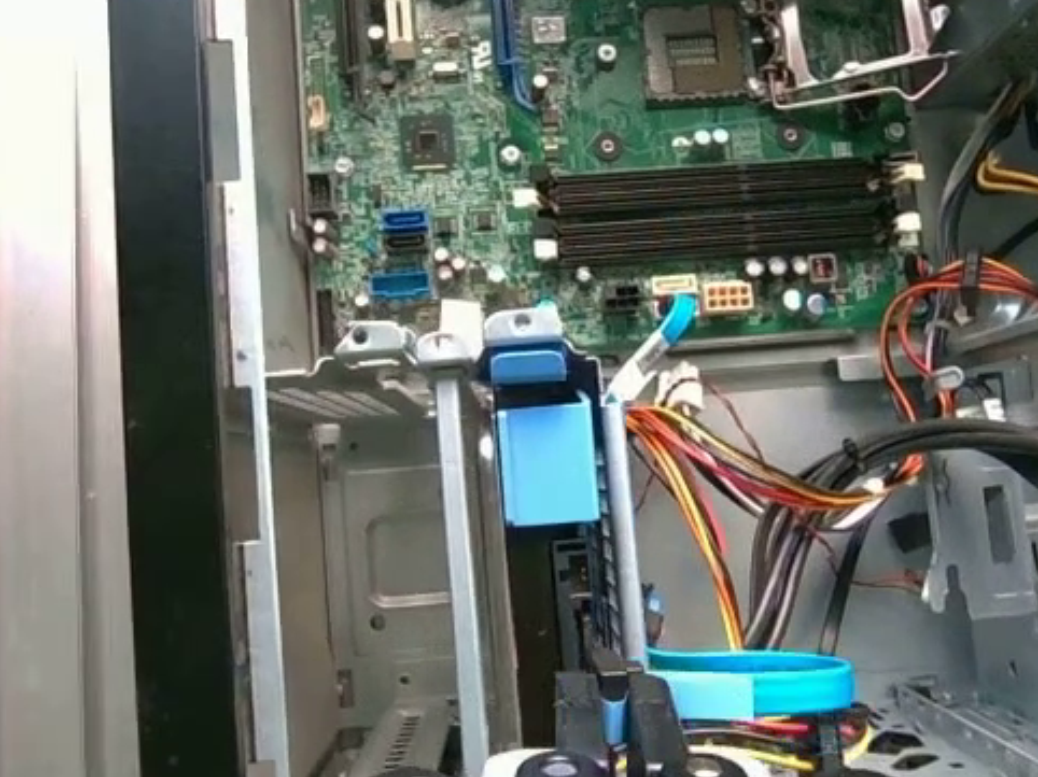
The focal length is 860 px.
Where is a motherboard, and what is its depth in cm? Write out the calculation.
Location: (565, 110)
Opposite edges: (306, 108), (905, 108)
Span in the image = 905 − 306 = 599 px
Physical span ≈ 24.6 cm
Depth = focal length × physical span ÷ span in the image = 860 × 24.6 ÷ 599 = 35.3 cm
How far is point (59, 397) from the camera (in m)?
0.344
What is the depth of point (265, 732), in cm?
17.3
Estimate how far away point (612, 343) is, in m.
0.342
